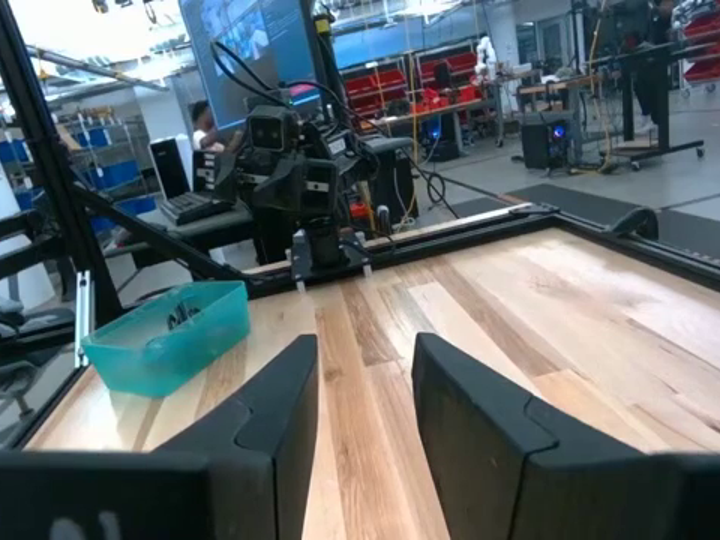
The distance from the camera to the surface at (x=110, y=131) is 13.6 feet.
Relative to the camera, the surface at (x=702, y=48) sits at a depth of 12.5 feet.
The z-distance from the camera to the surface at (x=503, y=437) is 0.2 feet.
